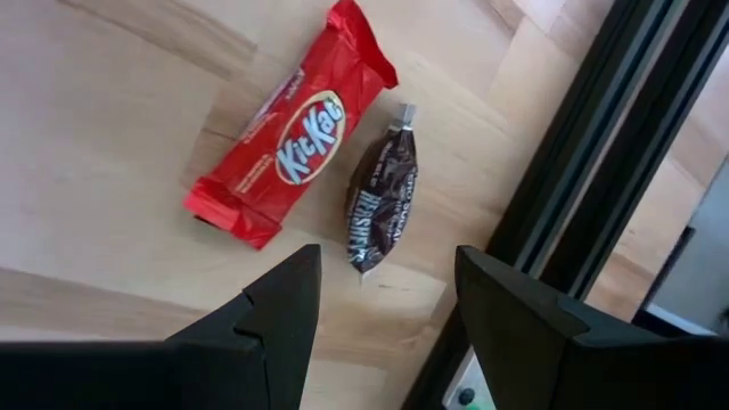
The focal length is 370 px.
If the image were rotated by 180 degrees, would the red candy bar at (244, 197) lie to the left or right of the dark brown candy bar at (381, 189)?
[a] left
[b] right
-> [b] right
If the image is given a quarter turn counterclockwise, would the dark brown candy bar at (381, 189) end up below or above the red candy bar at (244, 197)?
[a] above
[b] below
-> [a] above
